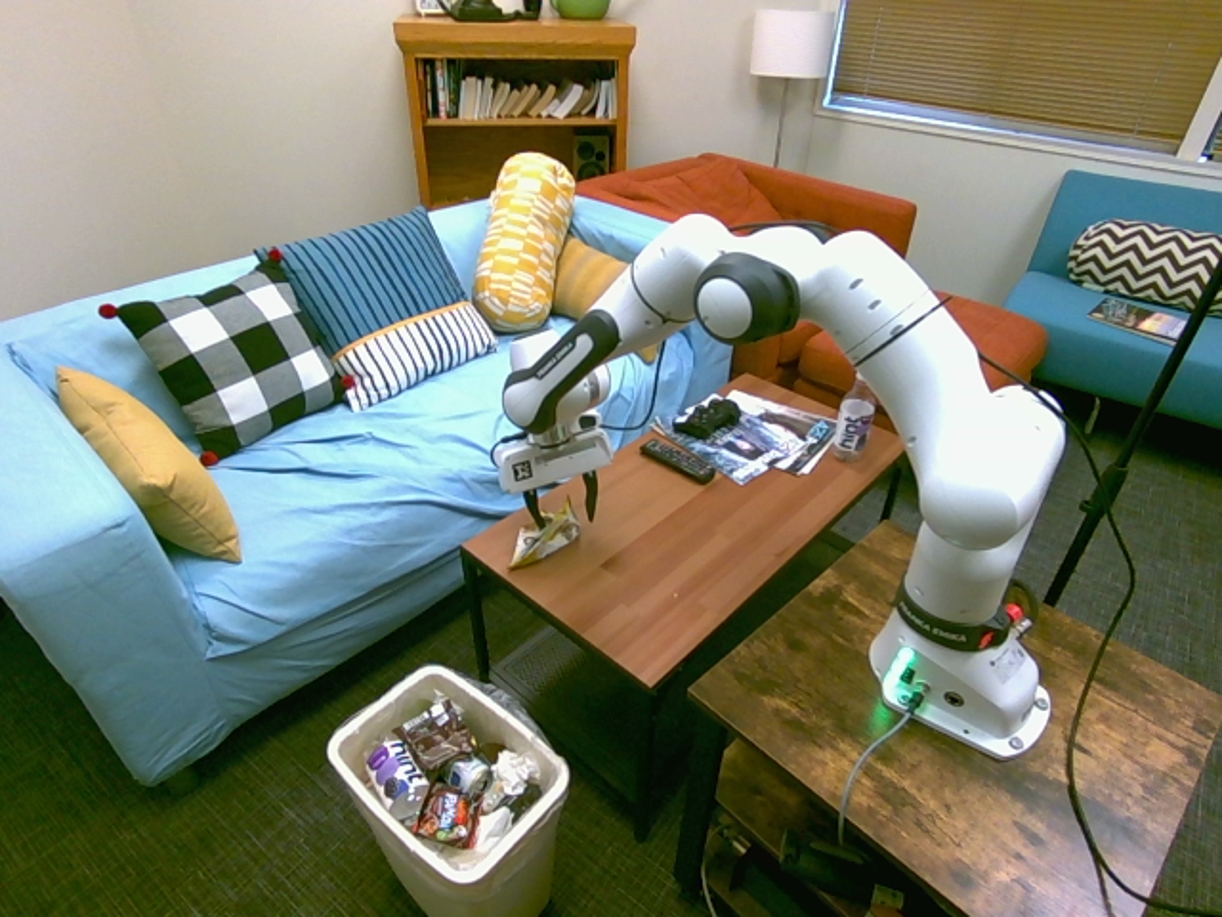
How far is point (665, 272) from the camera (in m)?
0.931
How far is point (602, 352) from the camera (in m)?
0.997
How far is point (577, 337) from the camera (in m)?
1.009
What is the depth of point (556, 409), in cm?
109.2
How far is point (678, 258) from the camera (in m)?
0.915
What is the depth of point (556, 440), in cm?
124.0
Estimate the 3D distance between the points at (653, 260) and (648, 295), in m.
0.044
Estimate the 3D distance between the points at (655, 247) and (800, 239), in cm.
18.1
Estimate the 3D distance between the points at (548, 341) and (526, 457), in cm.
20.0
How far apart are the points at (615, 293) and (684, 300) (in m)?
0.097
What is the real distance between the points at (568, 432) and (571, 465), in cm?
6.8
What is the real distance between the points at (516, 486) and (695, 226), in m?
0.547
